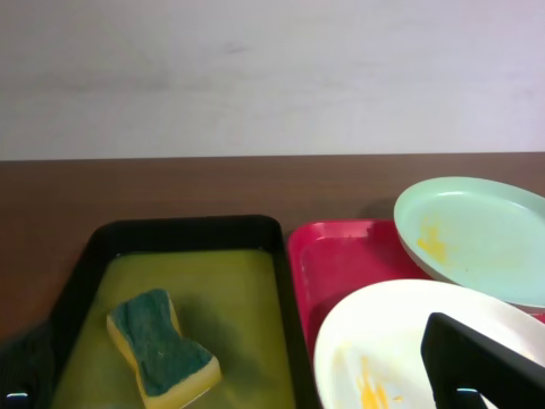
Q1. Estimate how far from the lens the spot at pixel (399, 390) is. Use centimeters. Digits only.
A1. 26.2

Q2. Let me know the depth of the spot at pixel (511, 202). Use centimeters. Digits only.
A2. 44.1

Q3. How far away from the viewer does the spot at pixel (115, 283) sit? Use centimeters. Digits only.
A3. 34.4

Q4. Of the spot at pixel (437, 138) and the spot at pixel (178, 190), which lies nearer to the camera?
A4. spot at pixel (178, 190)

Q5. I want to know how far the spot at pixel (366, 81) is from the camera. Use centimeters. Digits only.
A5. 56.8

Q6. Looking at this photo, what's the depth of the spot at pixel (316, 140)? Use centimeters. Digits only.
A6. 61.0

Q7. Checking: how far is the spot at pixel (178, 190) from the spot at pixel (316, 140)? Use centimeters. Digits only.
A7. 24.0

